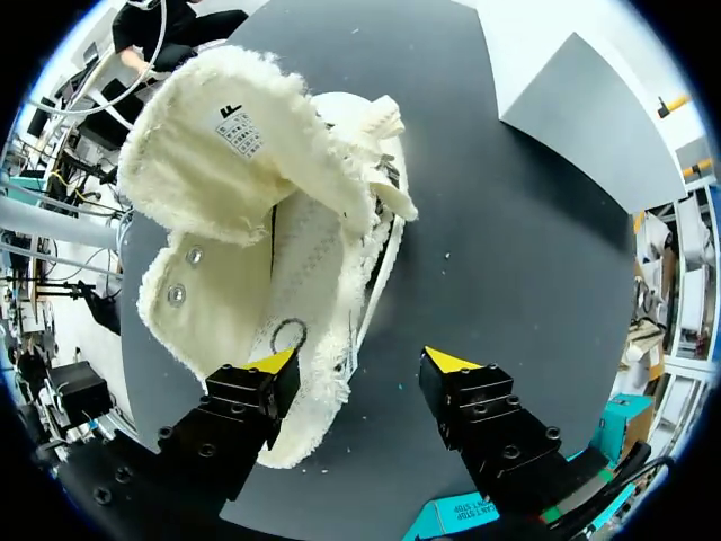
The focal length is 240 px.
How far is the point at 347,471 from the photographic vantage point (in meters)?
0.157

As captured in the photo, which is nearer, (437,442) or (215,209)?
(215,209)

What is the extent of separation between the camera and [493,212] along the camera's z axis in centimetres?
17.4

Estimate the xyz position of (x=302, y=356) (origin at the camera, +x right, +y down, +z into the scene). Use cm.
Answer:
(-4.2, 6.2, 15.5)

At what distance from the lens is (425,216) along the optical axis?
172mm

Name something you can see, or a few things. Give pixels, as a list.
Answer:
- shoe (260, 225)

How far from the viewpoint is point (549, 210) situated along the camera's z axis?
0.578 ft

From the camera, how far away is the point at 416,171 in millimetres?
174

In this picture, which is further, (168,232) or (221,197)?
(168,232)

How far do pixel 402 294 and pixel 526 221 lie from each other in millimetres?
134

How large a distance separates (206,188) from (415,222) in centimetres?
13.9

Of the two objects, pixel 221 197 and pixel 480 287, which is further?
pixel 480 287

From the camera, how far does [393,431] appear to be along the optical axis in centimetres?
16.1

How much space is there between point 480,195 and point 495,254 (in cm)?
5.0

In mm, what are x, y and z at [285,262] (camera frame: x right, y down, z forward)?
(-53, -4, 159)

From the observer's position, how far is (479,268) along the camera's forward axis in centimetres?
17.1

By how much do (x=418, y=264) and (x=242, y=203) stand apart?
0.407 ft

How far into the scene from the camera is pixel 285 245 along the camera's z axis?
16.0 centimetres
